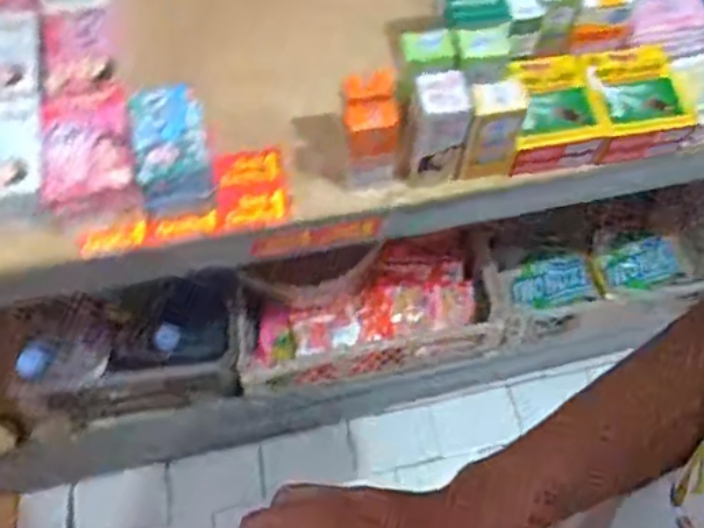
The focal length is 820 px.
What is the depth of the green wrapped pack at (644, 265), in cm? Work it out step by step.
Endpoints: (600, 274), (679, 252)
Actual size ≈ 14.3 cm
Apparent size = sqrt((679 - 600)^2 + (274 - 252)^2) = 82 px
Depth = focal length * actual size / apparent size = 820 * 14.3 / 82 = 143.0 cm
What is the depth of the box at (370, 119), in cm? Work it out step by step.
Endpoints: (376, 69), (375, 158)
Actual size ≈ 7.6 cm
Apparent size = sqrt((376 - 375)^2 + (158 - 69)^2) = 89 px
Depth = focal length * actual size / apparent size = 820 * 7.6 / 89 = 70.0 cm
